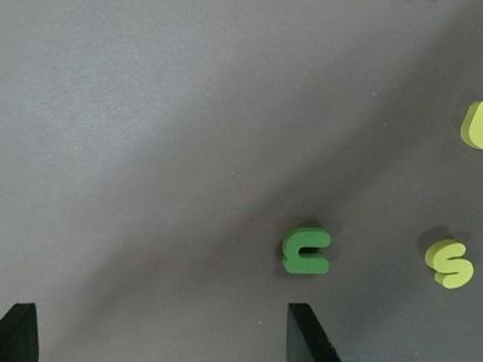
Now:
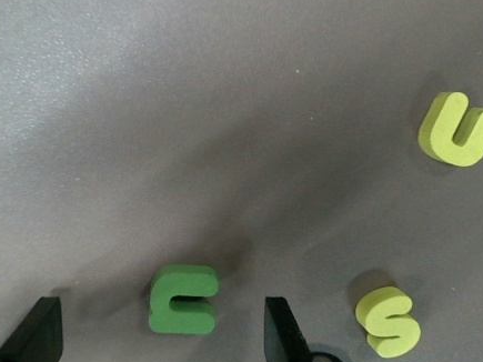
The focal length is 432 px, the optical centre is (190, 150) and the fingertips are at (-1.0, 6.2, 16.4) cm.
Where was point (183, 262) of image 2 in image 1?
[303, 224]
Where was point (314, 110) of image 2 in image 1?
[387, 119]
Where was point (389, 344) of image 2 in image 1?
[451, 278]
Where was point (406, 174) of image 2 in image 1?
[455, 159]
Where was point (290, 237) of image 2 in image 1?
[376, 206]
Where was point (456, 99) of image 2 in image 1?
out of view
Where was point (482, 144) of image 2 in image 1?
out of view
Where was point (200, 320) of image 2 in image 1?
[320, 263]
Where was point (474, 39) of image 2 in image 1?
out of view
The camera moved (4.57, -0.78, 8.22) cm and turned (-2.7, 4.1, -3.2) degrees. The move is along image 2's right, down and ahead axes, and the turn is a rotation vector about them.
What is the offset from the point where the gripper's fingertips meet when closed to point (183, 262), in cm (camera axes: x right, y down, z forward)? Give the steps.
Match in image 1: (303, 224)
Lens distortion: small
With the camera's turn undone = (303, 224) rotated by (2.7, -4.1, 3.2) degrees = (266, 207)
Parallax in x = 266 - 183 = 83 px
Pixels from centre = 266 - 190 = 76 px
Depth = (focal length · move right - pixels from centre · move ahead) / parallax = (432 · 4.57 - 76 · 8.22) / 83 = (1974.24 - 624.72) / 83 = 1349.52 / 83 = 16.3 cm
Right of the camera = (x - centre x) · depth / focal length = (183 - 190) · 16.3 / 432 = -0.3 cm
Down from the camera = (y - centre y) · depth / focal length = (262 - 150) · 16.3 / 432 = 4.2 cm
Offset = (right, down, depth) - fingertips = (-0.3, 4.2, 16.3) - (-1.0, 6.2, 16.4) = (0.7, -2.0, -0.1) cm
Would the fingertips close on that exact spot? no
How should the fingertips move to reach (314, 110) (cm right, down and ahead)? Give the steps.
Match in image 1: (387, 119)
Lens distortion: small
With the camera's turn undone = (387, 119) rotated by (2.7, -4.1, 3.2) degrees = (353, 110)
Parallax in x = 353 - 314 = 39 px
Pixels from centre = 353 - 190 = 163 px
Depth = (focal length · move right - pixels from centre · move ahead) / parallax = (432 · 4.57 - 163 · 8.22) / 39 = (1974.24 - 1339.86) / 39 = 634.38 / 39 = 16.3 cm
Right of the camera = (x - centre x) · depth / focal length = (314 - 190) · 16.3 / 432 = 4.7 cm
Down from the camera = (y - centre y) · depth / focal length = (110 - 150) · 16.3 / 432 = -1.5 cm
Offset = (right, down, depth) - fingertips = (4.7, -1.5, 16.3) - (-1.0, 6.2, 16.4) = (5.7, -7.7, -0.1) cm
Would the fingertips close on that exact spot? no
